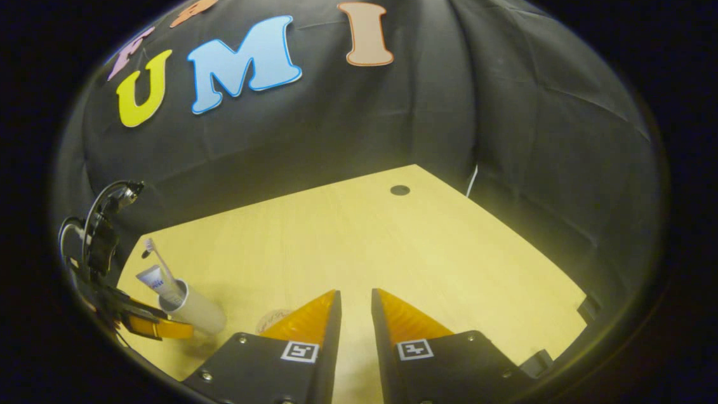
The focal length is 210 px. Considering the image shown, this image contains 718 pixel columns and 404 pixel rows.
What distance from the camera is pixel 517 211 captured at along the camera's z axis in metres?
0.511

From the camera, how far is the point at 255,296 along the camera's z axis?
29.2 cm

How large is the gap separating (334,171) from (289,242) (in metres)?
0.317

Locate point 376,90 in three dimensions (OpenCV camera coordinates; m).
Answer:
(0.055, -0.373, 0.535)

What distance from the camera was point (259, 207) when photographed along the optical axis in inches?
23.21

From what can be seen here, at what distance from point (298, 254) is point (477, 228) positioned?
0.359 meters

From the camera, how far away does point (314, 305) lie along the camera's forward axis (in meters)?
0.113

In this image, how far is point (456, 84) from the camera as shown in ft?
1.761

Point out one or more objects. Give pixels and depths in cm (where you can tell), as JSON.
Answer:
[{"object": "coaster", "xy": [269, 318]}, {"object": "cup", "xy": [194, 310], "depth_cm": 17.1}, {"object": "tabletop", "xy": [400, 190], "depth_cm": 55.7}]

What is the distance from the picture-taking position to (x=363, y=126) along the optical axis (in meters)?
0.593

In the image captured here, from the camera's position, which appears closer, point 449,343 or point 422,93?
point 449,343

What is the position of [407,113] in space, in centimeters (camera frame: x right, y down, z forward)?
(15.6, -32.2, 60.3)

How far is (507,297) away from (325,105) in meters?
0.626

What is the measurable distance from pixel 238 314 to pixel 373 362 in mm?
230

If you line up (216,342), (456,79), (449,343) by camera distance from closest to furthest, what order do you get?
(449,343) → (216,342) → (456,79)

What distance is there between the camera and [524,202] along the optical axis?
0.480 metres

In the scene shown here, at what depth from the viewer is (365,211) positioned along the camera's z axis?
0.495m

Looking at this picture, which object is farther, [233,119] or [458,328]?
[233,119]
